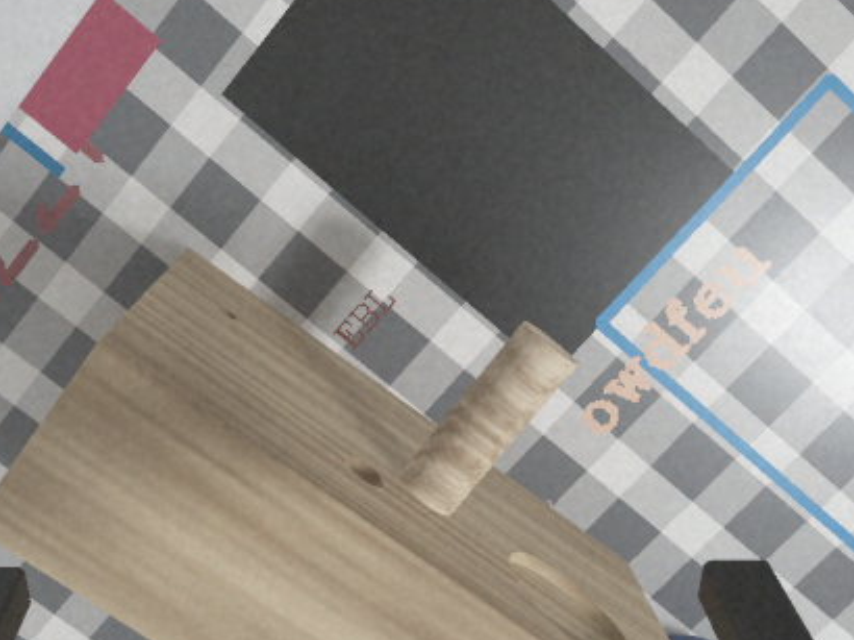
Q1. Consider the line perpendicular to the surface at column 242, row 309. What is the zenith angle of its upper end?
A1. 90 degrees

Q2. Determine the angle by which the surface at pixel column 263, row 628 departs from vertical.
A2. 90 degrees

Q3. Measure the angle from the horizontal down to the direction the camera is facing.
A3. 75 degrees

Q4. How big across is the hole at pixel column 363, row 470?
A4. 1.1 cm

